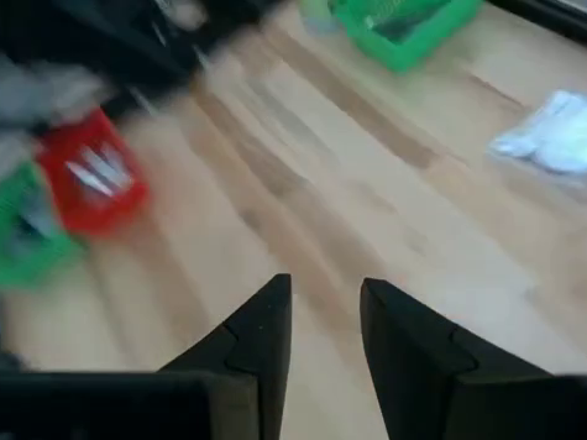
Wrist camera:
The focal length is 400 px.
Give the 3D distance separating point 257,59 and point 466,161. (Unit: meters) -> approx. 0.335 m
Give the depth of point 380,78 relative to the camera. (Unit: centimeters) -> approx. 49.4 cm
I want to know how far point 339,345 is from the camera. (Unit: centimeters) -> approx. 36.6 cm
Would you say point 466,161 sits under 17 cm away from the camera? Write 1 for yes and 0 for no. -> 0
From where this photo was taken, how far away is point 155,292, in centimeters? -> approx. 45.5 cm
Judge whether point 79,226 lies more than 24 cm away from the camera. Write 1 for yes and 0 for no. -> 1
